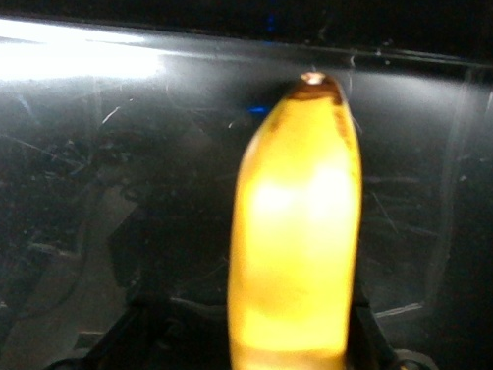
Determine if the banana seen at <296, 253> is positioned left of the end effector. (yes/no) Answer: No.
